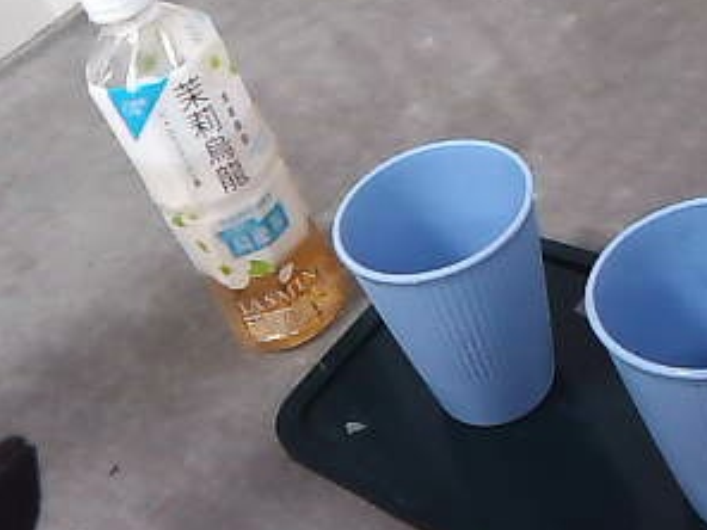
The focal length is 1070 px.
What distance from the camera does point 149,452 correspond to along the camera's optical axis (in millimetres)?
543

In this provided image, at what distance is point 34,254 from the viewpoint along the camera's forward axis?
70.9 centimetres

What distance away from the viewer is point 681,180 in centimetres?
54.6

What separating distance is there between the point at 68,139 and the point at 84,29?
17.8 centimetres

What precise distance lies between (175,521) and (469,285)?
0.192 metres

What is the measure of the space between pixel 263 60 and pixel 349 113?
12.2 cm

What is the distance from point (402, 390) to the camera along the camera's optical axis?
50.7 centimetres

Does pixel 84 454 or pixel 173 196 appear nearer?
pixel 173 196

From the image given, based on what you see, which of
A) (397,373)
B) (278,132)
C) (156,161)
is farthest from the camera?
(278,132)

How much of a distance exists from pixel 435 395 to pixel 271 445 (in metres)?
0.089

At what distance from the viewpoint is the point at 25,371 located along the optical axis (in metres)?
0.624

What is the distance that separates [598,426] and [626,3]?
1.105 feet

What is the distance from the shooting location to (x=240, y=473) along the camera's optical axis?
51.0 cm

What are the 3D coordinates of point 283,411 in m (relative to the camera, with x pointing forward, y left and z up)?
(0.522, 0.033, -0.070)

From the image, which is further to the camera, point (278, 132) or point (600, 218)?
point (278, 132)

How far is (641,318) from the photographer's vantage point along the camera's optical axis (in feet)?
1.261

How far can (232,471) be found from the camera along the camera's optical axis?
0.513 m

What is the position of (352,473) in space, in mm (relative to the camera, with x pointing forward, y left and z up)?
(480, 0, -92)

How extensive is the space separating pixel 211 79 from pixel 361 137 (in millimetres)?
218

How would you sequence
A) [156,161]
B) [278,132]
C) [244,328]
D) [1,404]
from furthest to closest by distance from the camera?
[278,132] → [1,404] → [244,328] → [156,161]

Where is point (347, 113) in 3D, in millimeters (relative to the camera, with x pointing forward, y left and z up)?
(702, 4, 100)

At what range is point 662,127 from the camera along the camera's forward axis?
0.581 meters

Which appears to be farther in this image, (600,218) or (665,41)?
(665,41)
